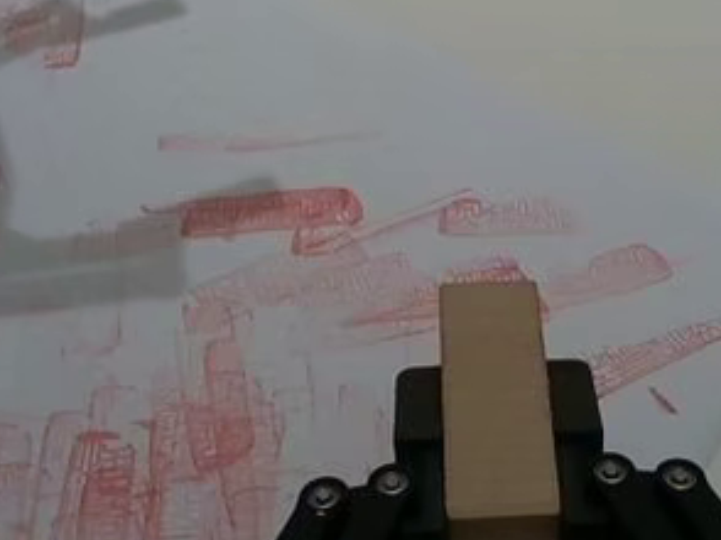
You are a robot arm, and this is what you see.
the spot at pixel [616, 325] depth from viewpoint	0.207 m.
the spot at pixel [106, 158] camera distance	0.245 m.
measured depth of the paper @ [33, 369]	0.207 m.
